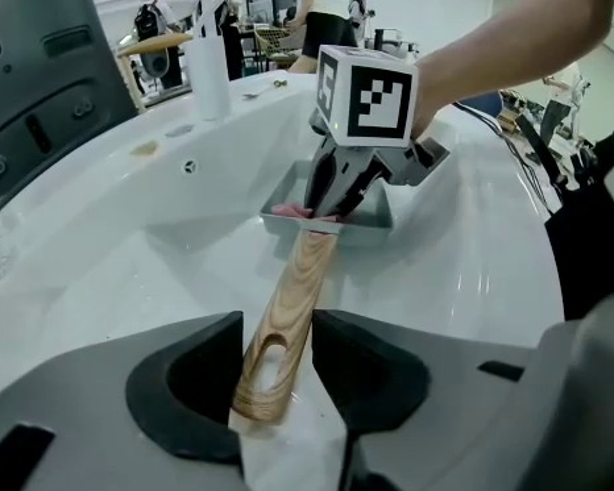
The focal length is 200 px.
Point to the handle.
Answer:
[290, 315]

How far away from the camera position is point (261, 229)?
0.30 metres

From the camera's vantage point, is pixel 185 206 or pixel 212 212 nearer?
pixel 185 206

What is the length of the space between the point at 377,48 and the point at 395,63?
3.436 ft

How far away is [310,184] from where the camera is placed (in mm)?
249

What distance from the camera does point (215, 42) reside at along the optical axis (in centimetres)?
15.6

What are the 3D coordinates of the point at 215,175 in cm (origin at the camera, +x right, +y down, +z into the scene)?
(-13.1, -9.9, 25.2)

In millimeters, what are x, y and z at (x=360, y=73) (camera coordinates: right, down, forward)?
(41, -115, 104)

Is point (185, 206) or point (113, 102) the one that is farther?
point (113, 102)

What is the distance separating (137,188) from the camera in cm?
16.6

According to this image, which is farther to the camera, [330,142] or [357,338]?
[330,142]

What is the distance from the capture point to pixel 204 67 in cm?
17.4

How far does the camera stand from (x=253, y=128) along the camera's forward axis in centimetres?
27.0

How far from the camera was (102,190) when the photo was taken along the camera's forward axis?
13.6 centimetres

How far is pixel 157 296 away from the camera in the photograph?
13.1 centimetres

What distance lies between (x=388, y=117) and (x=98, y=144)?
336 mm

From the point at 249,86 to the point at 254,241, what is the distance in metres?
0.31

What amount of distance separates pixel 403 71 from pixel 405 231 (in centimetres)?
21.5
